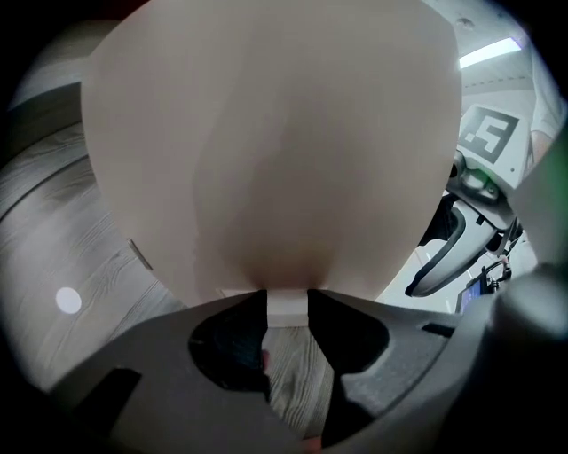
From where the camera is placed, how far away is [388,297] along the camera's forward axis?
0.482 feet

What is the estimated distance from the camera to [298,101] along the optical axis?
0.039m

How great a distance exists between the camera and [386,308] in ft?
0.170
